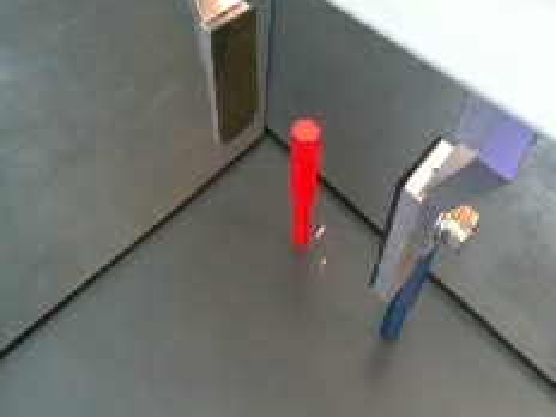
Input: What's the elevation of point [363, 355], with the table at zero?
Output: roughly 0 mm
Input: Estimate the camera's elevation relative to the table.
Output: roughly 287 mm
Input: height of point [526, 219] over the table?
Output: roughly 59 mm
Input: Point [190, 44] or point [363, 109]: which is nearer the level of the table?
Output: point [363, 109]
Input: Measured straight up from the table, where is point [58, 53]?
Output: roughly 111 mm
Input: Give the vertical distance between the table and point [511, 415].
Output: roughly 0 mm
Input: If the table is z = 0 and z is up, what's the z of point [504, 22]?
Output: roughly 254 mm
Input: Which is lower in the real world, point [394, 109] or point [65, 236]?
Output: point [65, 236]
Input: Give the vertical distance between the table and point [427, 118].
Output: roughly 71 mm
